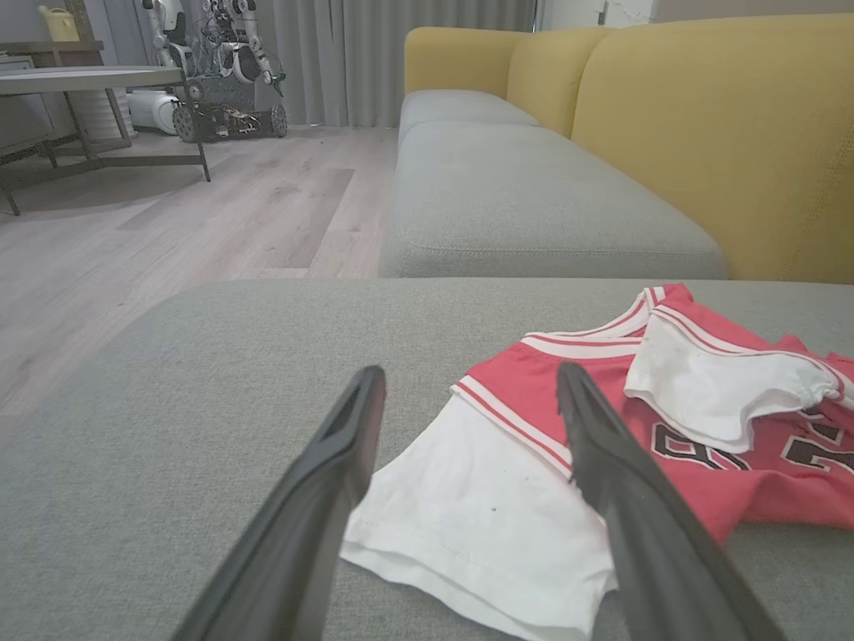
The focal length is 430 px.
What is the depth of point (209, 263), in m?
1.293
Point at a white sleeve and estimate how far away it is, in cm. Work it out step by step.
Pixel: (473, 528)
Opposite edges: (453, 609), (532, 452)
Apparent span = √((532 − 453)² + (609 − 452)²) = 176 px
Actual span ≈ 9.1 cm
Depth = focal length × actual span / apparent span = 430 × 9.1 / 176 = 22.2 cm
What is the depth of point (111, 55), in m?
2.963
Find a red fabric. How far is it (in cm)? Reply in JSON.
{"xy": [833, 470], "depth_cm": 23.2}
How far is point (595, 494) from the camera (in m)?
0.080
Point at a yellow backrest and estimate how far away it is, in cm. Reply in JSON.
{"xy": [817, 127], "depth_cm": 59.0}
